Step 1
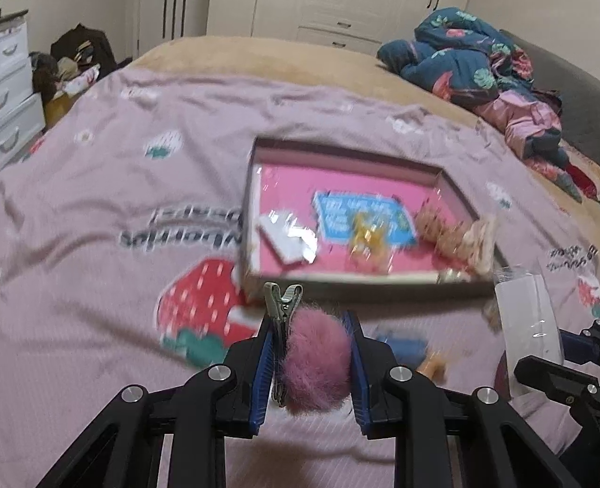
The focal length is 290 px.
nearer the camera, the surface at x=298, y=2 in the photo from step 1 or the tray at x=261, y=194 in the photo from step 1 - the tray at x=261, y=194 in the photo from step 1
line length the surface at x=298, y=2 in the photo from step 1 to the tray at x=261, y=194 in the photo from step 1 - 98.5 inches
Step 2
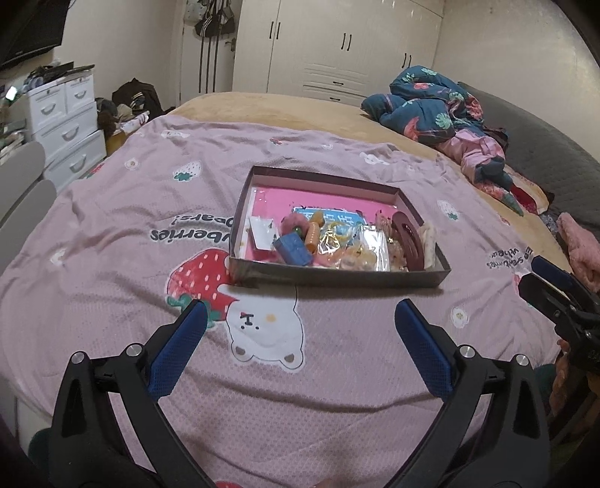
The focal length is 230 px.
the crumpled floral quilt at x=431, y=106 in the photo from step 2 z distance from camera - 38.5 inches
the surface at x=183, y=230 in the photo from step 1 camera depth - 10.9 inches
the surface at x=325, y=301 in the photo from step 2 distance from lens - 10.2 inches
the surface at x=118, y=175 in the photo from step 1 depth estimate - 12.0 inches
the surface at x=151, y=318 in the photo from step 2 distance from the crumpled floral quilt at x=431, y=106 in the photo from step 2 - 57.0 inches
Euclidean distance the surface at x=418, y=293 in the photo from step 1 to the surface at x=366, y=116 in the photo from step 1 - 17.4 inches
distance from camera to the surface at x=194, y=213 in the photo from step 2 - 12.8 inches
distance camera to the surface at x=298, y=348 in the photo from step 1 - 3.8 inches
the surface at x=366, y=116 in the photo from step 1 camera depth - 22.1 inches
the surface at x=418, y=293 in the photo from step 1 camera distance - 10.0 inches
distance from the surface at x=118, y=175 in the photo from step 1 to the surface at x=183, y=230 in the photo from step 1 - 5.2 inches
